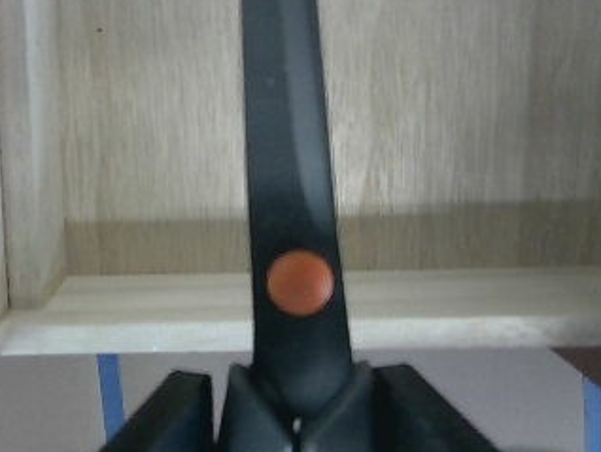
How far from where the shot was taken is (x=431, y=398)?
0.429 feet

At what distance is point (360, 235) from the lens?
0.287 m

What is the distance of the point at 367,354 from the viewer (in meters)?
0.409

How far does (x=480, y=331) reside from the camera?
0.856 feet

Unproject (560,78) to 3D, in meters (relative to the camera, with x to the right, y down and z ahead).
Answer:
(0.083, -0.048, 0.286)

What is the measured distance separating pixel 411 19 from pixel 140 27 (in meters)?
0.085

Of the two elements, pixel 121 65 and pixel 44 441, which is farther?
pixel 44 441

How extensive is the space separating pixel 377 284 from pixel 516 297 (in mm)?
42

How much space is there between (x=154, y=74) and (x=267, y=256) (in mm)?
150

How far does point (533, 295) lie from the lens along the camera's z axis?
0.899 ft

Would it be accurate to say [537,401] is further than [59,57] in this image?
Yes

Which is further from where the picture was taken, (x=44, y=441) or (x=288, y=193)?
(x=44, y=441)

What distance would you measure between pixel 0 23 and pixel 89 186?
0.211 ft

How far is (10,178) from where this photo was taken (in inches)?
9.36

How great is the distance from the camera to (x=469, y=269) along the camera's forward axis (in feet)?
0.957

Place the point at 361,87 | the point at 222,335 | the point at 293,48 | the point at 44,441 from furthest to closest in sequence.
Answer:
the point at 44,441
the point at 361,87
the point at 222,335
the point at 293,48

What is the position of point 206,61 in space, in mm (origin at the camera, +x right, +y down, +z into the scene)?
(-30, -52, 273)

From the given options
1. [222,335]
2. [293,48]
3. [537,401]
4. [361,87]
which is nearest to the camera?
[293,48]

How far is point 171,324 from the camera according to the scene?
25.1 centimetres

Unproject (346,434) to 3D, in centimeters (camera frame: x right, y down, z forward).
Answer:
(0.7, 3.1, 13.7)

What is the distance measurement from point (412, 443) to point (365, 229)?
6.42 inches

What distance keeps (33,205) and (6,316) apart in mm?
32

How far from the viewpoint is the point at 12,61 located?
232mm
